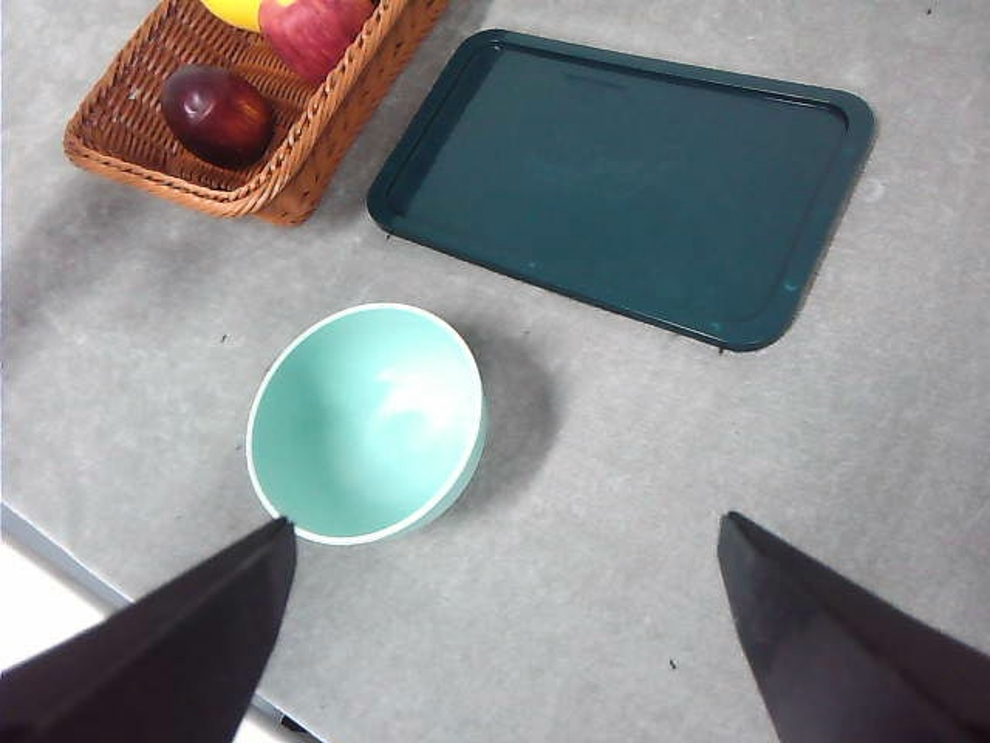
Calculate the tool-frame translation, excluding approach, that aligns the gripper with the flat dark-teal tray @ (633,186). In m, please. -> 0.073 meters right; 0.025 meters up
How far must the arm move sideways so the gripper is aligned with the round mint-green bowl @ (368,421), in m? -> 0.078 meters left
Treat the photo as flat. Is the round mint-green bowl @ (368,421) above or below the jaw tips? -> above
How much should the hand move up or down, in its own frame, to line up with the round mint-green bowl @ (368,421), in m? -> 0.096 meters down
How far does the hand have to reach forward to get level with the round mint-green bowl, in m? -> 0.249 meters
